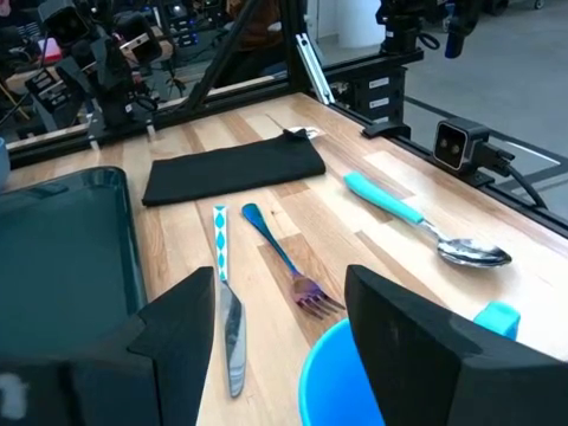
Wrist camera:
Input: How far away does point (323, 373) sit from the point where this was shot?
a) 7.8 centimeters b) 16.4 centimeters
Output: b
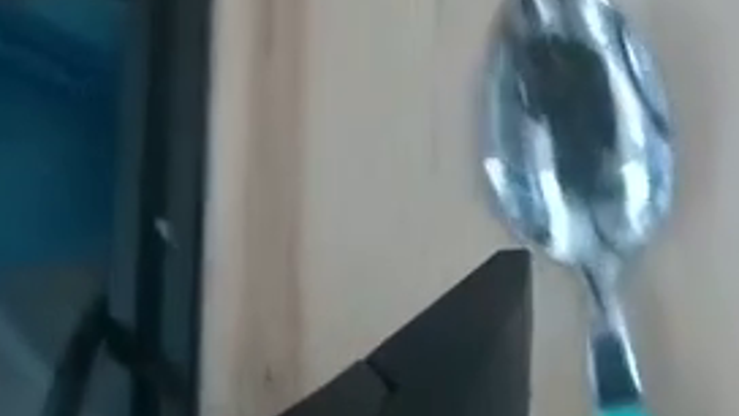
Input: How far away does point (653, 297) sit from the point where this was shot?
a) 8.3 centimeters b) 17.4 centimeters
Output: b
